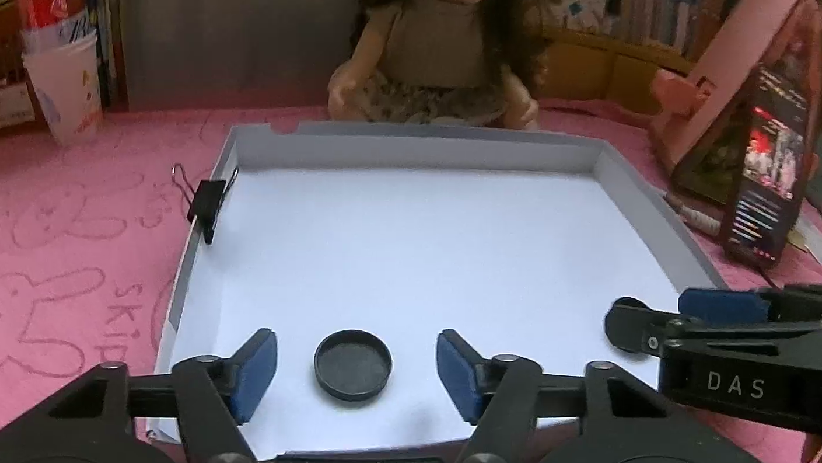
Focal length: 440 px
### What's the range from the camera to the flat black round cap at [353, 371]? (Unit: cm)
roughly 18.4 cm

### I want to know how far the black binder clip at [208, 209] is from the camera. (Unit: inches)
roughly 8.6 in

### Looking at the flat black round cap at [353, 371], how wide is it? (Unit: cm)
roughly 3.5 cm

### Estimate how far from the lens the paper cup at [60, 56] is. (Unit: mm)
roughly 285 mm

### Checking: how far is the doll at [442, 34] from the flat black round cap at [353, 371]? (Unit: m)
roughly 0.286 m

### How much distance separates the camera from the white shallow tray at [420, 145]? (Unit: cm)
roughly 31.3 cm

